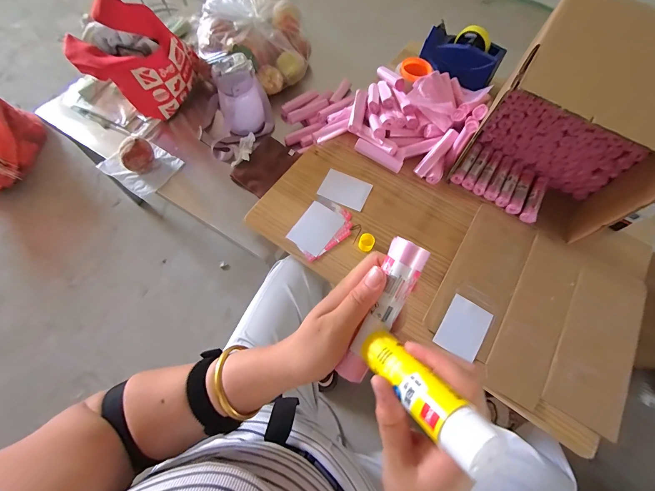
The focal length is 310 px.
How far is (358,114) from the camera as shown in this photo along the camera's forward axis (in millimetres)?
762

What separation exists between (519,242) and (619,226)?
9.32 inches

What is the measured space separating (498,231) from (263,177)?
56.4 centimetres

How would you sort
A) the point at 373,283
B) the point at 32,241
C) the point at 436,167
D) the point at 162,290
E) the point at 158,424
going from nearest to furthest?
1. the point at 373,283
2. the point at 158,424
3. the point at 436,167
4. the point at 162,290
5. the point at 32,241

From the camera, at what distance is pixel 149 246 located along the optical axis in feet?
4.10

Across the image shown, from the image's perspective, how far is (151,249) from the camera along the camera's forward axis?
124.5cm

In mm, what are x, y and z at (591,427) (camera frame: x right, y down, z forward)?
(447, 309, 534)

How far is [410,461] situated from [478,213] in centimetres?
61.7

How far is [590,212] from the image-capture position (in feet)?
2.19

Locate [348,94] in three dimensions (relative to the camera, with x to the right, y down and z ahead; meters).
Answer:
(0.060, -0.431, 0.898)

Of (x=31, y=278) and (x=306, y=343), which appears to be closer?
(x=306, y=343)

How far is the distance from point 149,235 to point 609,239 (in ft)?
4.79

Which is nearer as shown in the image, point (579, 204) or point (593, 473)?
point (579, 204)

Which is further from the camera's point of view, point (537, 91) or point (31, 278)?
point (31, 278)

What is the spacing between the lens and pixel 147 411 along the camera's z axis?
0.28 metres

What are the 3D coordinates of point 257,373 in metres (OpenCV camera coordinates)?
(-0.057, 0.104, 0.257)

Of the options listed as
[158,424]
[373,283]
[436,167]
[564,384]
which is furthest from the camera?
[436,167]

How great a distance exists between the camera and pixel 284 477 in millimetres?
326

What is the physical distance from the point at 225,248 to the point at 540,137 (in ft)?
3.39

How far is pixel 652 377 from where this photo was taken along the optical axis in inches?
38.89

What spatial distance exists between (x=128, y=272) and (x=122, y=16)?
87.2 centimetres

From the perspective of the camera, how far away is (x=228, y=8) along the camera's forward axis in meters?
0.84

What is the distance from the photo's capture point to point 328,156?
762 millimetres
